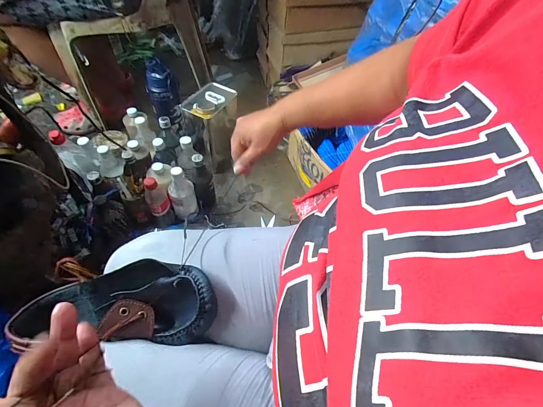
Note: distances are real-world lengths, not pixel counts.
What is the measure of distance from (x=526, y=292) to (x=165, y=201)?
29.64 inches

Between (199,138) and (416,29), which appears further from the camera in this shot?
(199,138)

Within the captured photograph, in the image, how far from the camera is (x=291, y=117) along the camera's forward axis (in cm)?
42.9

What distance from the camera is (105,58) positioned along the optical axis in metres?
1.175

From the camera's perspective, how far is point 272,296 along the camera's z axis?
13.03 inches

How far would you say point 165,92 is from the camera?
86.7 cm

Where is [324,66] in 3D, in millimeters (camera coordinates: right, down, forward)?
(187, -481, 1035)

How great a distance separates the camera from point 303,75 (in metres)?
1.028

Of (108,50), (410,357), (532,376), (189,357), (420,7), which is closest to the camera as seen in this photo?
(532,376)

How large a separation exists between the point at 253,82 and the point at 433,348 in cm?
147.9

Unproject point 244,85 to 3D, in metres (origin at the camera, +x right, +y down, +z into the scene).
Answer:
(-0.130, -0.566, 1.410)

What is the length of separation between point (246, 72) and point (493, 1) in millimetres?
1345

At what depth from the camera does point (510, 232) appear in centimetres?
12.8

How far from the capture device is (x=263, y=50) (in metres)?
1.206

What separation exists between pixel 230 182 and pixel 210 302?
0.680m

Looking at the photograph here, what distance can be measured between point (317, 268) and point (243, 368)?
15.6 centimetres

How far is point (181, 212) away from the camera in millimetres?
856

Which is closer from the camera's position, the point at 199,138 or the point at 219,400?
the point at 219,400

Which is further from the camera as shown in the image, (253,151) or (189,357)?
(253,151)

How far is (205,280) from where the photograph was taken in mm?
314

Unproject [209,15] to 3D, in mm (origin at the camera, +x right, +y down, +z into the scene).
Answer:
(-253, -765, 1194)

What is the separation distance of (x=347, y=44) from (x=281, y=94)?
288mm

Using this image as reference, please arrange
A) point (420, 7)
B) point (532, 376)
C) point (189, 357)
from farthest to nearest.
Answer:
point (420, 7) > point (189, 357) > point (532, 376)
